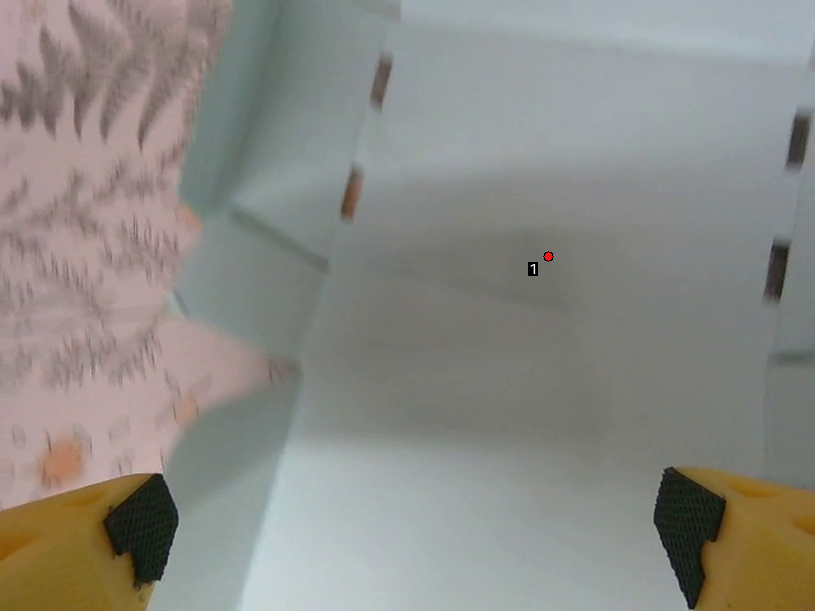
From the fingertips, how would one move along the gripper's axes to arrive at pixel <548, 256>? The hand-frame displacement from the fingertips to pixel <548, 256> is 0.047 m to the right, 0.014 m up and 0.095 m forward.
